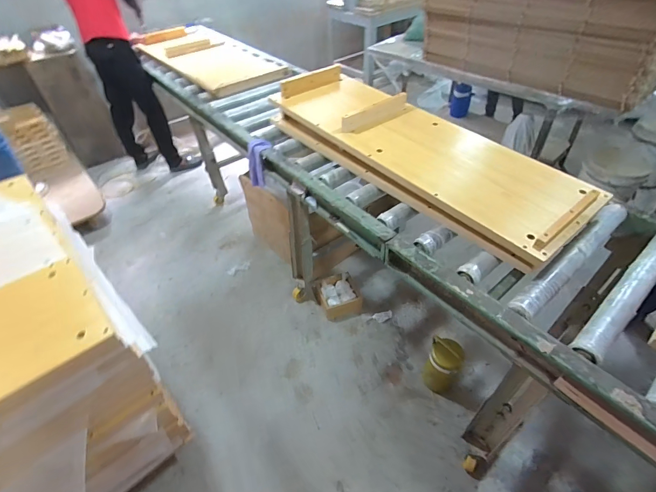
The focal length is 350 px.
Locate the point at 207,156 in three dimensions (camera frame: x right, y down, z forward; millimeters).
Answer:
(-725, -536, 2118)

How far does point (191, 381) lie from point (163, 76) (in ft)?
5.486

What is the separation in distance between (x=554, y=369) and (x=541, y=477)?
0.692m

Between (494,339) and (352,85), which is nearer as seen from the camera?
(494,339)

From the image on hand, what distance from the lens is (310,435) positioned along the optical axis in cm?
131.1

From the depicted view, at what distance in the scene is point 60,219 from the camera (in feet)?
5.098

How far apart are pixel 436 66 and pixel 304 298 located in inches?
59.77

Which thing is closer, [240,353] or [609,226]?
[609,226]

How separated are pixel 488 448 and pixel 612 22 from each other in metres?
1.557

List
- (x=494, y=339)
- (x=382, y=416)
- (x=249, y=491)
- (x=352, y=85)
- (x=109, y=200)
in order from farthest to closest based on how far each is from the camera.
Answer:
(x=109, y=200)
(x=352, y=85)
(x=382, y=416)
(x=249, y=491)
(x=494, y=339)

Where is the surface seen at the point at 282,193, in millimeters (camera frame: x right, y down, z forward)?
(-186, -213, 1435)

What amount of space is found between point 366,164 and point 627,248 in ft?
2.772

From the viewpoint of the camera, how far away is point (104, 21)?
6.409 feet

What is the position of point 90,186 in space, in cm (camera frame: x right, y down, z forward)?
(-158.6, -39.2, 234.7)

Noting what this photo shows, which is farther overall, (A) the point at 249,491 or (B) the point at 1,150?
(B) the point at 1,150

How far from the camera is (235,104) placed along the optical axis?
172.7 centimetres

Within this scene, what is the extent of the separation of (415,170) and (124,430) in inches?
48.20

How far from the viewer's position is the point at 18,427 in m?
0.831

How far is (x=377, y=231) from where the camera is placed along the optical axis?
101.1 cm

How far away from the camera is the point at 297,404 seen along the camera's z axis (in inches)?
54.59

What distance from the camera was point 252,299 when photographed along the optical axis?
1.795 m

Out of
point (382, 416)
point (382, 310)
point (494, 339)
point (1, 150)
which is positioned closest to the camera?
point (494, 339)

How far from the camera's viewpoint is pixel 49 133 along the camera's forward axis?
2.264 metres
